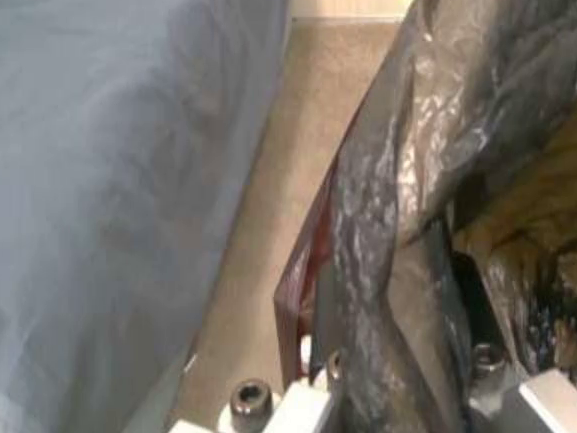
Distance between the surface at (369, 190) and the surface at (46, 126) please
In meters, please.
0.404 m.
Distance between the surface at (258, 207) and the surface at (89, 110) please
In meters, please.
0.390 m.
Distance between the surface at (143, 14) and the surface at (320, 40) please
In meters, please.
0.594 m.
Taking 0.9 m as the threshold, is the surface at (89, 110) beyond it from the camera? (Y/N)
N.
